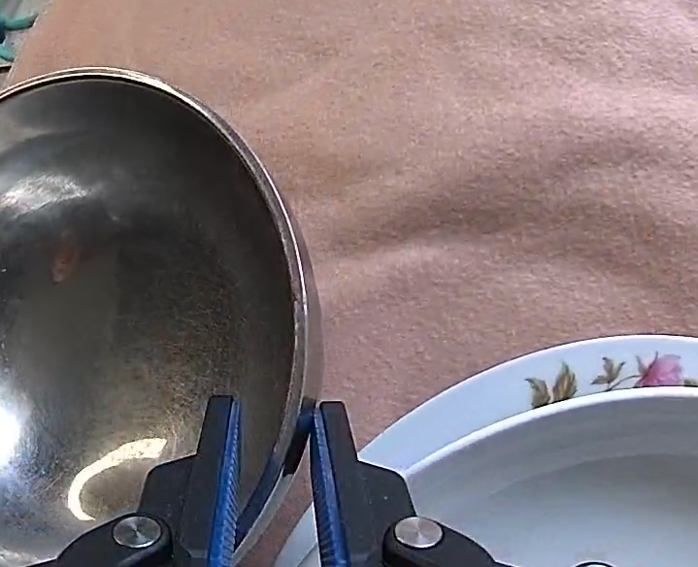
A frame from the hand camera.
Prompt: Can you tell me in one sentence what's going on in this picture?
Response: A black gripper with blue-lined jaws is positioned around the rim of a shiny metal bowl-shaped object, with white dishware at the lower right, all on a pinkish-tan cloth.

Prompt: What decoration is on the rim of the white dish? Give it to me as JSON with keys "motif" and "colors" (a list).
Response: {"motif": "flower with leaves", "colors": ["pink", "green"]}

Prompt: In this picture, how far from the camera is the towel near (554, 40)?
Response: 0.188 m

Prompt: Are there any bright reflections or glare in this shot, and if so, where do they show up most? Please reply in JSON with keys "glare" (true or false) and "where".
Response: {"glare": true, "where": "on the shiny inner surface of the metal bowl-shaped object at the left"}

